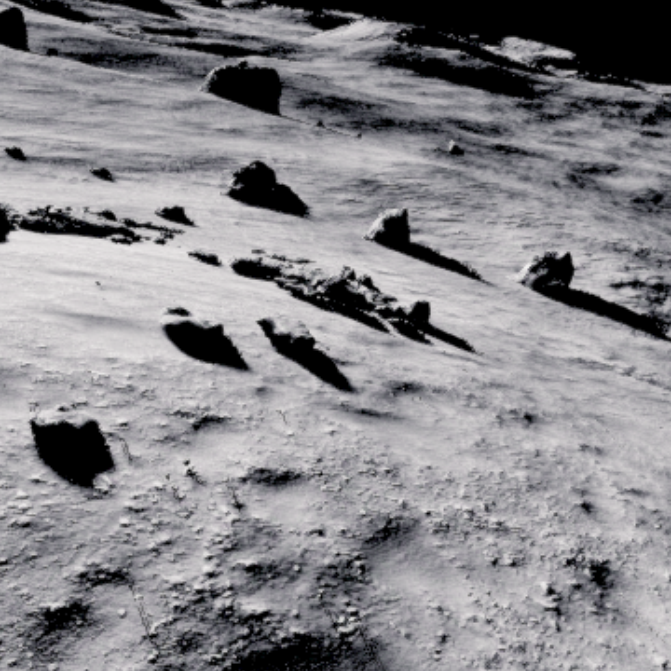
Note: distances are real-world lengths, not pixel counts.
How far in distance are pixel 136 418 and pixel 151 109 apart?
7100 centimetres

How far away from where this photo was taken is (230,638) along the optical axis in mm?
3762

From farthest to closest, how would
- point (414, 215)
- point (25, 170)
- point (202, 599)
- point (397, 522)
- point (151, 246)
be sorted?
point (414, 215) > point (25, 170) > point (151, 246) > point (397, 522) > point (202, 599)

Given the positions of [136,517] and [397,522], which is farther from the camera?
[397,522]

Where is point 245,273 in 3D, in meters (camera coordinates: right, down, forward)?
(-2.43, -1.70, 15.74)

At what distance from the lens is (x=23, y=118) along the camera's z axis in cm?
5084

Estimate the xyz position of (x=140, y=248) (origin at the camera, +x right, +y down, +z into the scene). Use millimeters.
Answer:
(-5215, -2344, 15650)

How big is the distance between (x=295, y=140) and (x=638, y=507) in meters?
62.8

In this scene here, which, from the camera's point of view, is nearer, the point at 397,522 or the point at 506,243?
the point at 397,522

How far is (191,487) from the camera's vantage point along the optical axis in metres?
5.02

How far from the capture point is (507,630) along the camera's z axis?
15.5ft

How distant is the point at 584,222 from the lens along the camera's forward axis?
53.2 metres

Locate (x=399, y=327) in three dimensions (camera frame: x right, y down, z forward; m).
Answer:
(1.44, -0.22, 13.56)

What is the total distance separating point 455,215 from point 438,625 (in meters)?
42.7

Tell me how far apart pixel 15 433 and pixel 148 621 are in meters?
2.21

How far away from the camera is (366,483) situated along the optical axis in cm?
606

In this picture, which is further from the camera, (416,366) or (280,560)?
(416,366)

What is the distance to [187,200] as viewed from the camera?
1390 inches

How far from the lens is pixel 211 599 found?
13.1 ft

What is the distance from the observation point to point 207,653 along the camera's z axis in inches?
142

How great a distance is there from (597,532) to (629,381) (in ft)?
40.4

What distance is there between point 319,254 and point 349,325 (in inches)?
546

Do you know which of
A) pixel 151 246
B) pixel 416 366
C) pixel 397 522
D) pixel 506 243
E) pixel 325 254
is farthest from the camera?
pixel 506 243
